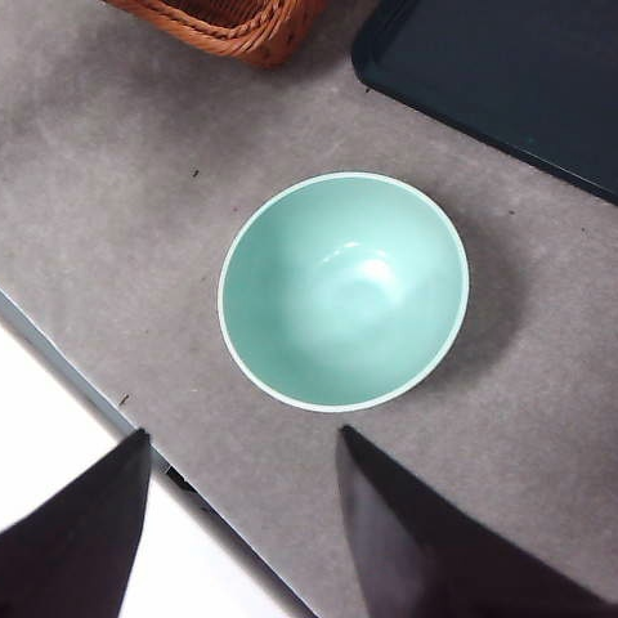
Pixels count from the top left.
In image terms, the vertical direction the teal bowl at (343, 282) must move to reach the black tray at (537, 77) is up.
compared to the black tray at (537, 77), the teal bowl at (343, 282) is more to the left in this shot.
